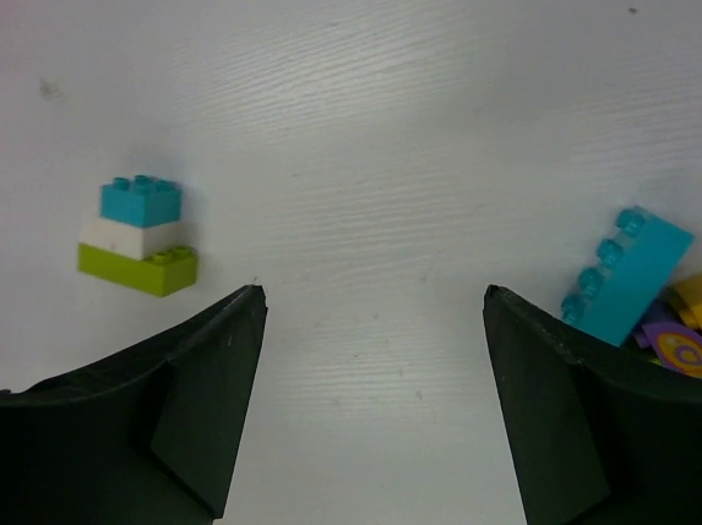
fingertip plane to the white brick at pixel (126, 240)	9.3 cm.
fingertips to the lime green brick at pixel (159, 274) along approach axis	7.6 cm.
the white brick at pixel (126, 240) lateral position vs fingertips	14.1 cm to the left.
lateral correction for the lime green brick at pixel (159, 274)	Left.
